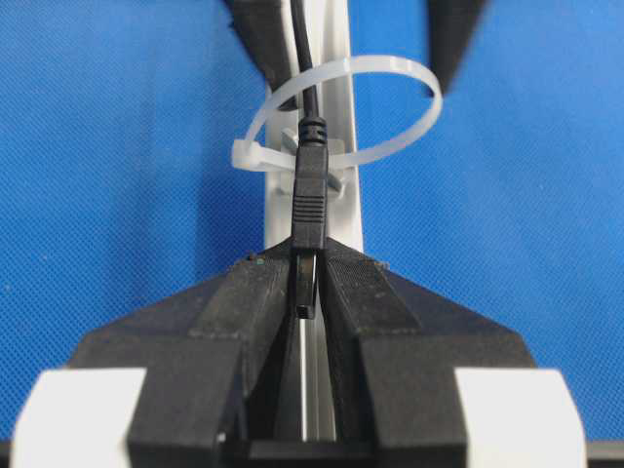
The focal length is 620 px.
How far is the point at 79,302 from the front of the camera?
0.20 m

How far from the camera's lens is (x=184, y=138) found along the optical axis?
0.744ft

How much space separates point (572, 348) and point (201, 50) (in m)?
0.17

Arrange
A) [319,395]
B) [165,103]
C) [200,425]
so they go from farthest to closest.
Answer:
[165,103], [319,395], [200,425]

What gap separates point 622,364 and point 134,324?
17.7 centimetres

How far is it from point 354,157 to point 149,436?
13.5 centimetres

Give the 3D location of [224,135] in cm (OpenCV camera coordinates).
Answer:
(-2.8, -3.5, 22.9)

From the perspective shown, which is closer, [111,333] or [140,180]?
[111,333]

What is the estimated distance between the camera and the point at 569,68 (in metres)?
0.26

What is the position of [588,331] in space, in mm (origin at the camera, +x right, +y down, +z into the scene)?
(95, 34, 205)

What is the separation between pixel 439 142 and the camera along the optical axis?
0.774 ft

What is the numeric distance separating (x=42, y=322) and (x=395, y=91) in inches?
6.06

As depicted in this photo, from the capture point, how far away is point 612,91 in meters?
0.26

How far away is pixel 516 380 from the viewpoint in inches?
2.65

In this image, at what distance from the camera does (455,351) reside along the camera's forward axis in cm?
7.2

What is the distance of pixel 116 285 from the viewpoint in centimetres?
19.8

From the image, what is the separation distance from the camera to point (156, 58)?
0.796 ft

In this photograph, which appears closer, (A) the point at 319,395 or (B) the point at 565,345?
(A) the point at 319,395

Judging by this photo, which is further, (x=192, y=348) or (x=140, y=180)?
(x=140, y=180)

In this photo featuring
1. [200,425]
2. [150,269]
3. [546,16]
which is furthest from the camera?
[546,16]

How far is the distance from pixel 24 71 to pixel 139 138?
0.06 m

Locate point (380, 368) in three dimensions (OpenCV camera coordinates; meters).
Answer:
(0.009, 0.016, 0.070)

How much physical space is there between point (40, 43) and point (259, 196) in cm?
10.9
